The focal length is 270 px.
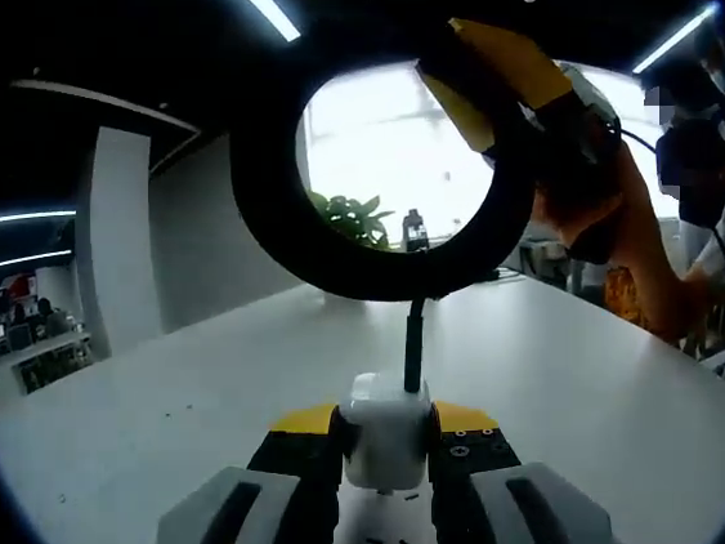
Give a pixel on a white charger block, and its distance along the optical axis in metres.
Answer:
(388,405), 0.092 metres

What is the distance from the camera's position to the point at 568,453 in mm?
113

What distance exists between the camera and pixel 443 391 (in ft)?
0.81

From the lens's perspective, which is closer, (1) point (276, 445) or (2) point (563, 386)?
(1) point (276, 445)

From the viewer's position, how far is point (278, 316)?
77.9cm

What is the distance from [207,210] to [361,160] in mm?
1707

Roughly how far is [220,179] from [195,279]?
3.725 ft

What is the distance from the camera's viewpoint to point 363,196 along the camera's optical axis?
7.571 ft

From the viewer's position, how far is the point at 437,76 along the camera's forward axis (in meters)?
0.07

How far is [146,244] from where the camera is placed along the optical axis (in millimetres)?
2188

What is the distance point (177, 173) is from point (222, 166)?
779 mm

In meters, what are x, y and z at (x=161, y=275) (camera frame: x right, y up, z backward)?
(-2.567, -0.020, -2.790)

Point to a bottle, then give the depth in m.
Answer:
(414, 228), 0.786 m

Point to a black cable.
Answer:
(412,342)

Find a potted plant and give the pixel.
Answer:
[345, 217]

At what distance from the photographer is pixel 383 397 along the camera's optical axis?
96 mm

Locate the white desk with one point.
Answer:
(571, 393)

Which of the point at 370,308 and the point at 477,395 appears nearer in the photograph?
the point at 477,395

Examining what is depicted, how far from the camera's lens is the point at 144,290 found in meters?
2.12

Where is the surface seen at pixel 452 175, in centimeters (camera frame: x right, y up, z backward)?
(76.0, 82.4, -214.0)

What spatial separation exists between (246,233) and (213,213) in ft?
1.70

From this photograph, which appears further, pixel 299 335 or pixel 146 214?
pixel 146 214
